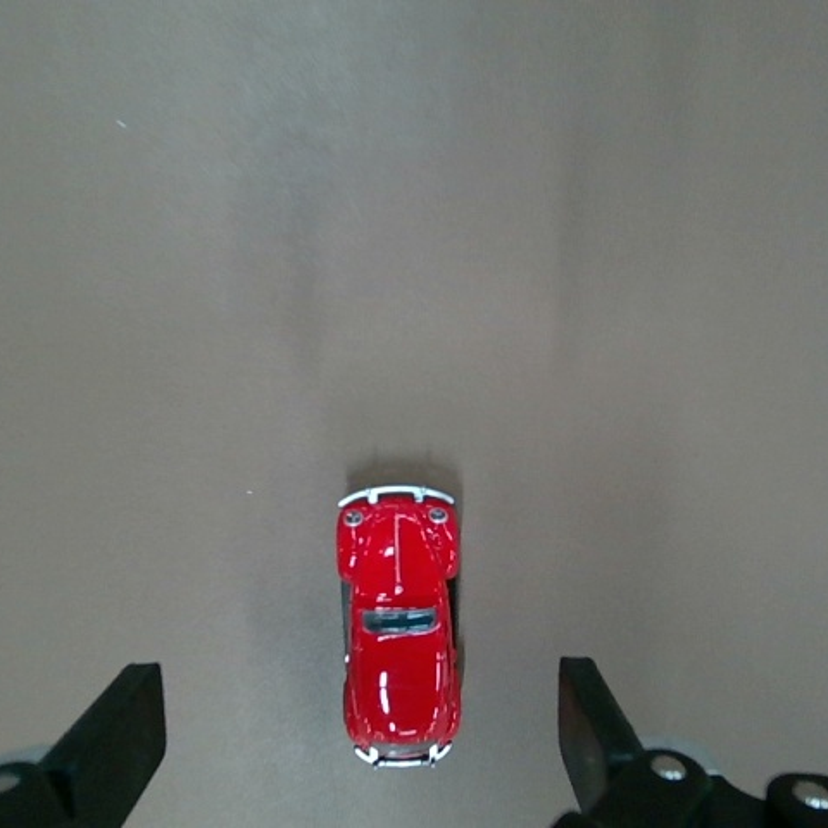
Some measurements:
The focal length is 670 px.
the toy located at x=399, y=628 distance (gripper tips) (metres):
0.076
